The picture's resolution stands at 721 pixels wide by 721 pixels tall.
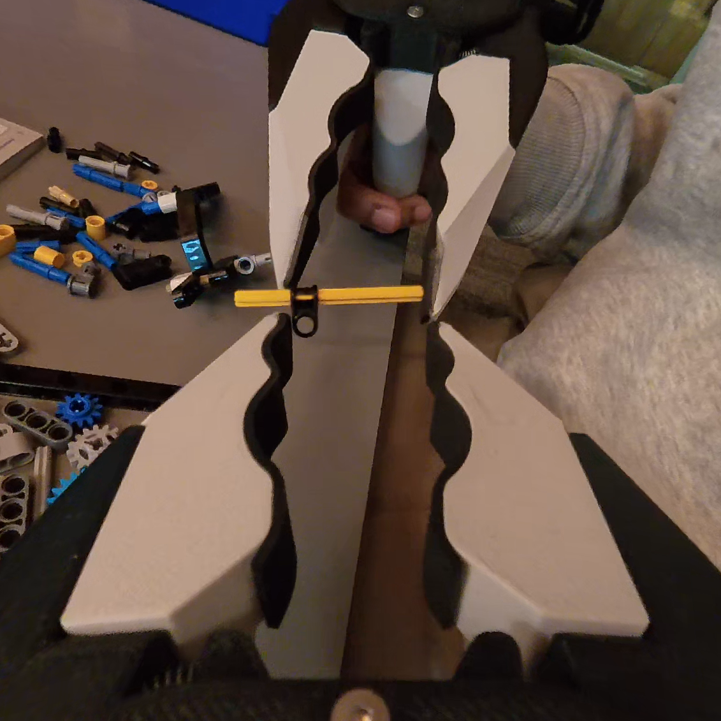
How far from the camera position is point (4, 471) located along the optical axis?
159mm

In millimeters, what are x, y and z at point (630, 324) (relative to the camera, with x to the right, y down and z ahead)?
(111, -15, 209)

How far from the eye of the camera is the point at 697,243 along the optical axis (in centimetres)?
21.7

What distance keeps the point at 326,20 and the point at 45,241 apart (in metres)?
0.143

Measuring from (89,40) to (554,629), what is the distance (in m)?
0.428

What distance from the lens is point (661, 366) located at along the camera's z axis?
19.4 cm

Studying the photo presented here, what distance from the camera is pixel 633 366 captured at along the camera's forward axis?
19.8cm

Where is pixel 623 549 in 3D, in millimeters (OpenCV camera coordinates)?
(37, 26, 71)

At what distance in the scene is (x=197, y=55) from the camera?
1.244 ft

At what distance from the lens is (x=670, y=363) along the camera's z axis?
19.2 cm

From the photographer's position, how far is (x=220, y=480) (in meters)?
0.083

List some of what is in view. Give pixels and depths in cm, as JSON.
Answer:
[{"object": "desk", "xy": [88, 58], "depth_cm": 33.3}, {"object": "yellow axle", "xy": [353, 295], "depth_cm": 15.3}, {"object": "small black connector", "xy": [304, 310], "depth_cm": 15.2}]

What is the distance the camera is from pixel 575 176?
0.285 m
